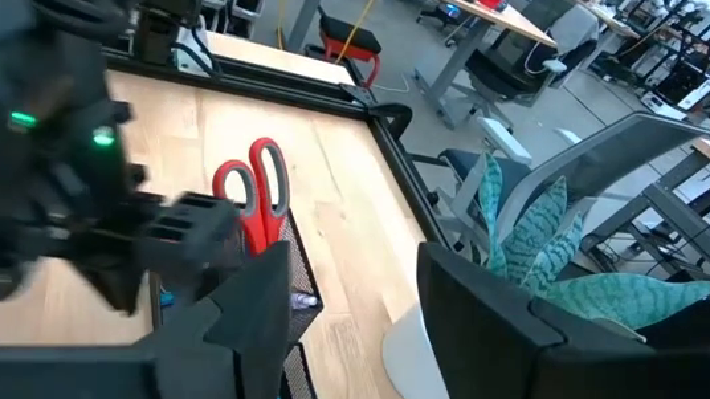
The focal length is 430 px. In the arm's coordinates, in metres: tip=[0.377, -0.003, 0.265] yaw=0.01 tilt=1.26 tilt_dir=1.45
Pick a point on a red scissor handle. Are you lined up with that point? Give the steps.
Red scissor handle: at (251, 215)
Spot straight below the gripper: below the image
Error right in the image ≈ 0.001 m
Error up in the image ≈ 0.165 m
Image right, in the arm's axes = (cos(yaw), sin(yaw)) = (cos(0.01), sin(0.01)) = (1.000, 0.010)
Image up, in the arm's axes = (-sin(yaw), cos(yaw)) = (-0.010, 1.000)
Move = error right × image right + error up × image up = 0.001 × (1.000, 0.010) + 0.165 × (-0.010, 1.000) = (-0.001, 0.165) m
Target = tip + move = (0.377, -0.003) + (-0.001, 0.165) = (0.376, 0.162) m
Length of the move = √((-0.001)² + 0.165²) = 0.165 m
Lined up (within 0.02 m)? 0.165 ≥ 0.02, so no
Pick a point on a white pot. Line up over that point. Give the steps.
White pot: at (412, 370)
Spot straight below the gripper: below the image
Error right in the image ≈ 0.182 m
Error up in the image ≈ 0.116 m
Image right, in the arm's axes = (cos(yaw), sin(yaw)) = (cos(0.01), sin(0.01)) = (1.000, 0.010)
Image up, in the arm's axes = (-sin(yaw), cos(yaw)) = (-0.010, 1.000)
Move = error right × image right + error up × image up = 0.182 × (1.000, 0.010) + 0.116 × (-0.010, 1.000) = (0.181, 0.118) m
Target = tip + move = (0.377, -0.003) + (0.181, 0.118) = (0.558, 0.115) m
Length of the move = √(0.181² + 0.118²) = 0.216 m
Lined up already (within 0.02 m)? 0.216 ≥ 0.02, so no
